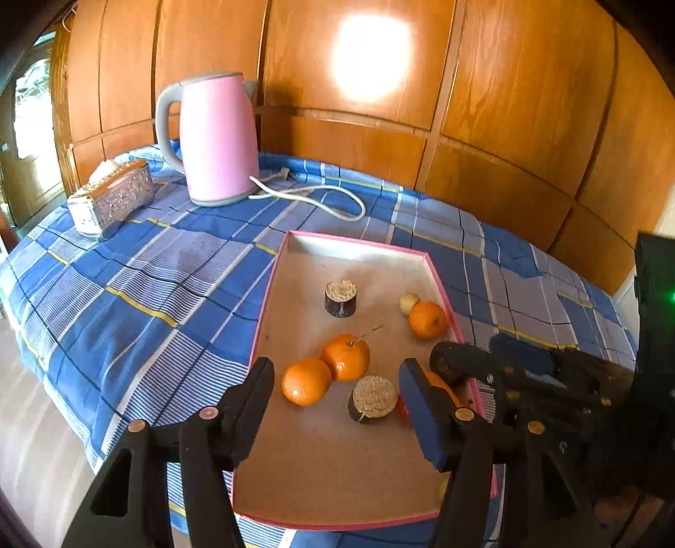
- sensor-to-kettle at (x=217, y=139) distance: 0.334 meters
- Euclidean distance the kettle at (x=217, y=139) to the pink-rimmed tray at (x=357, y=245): 0.289 meters
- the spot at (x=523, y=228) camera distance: 0.481 meters
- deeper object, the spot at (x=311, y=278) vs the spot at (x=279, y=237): the spot at (x=279, y=237)
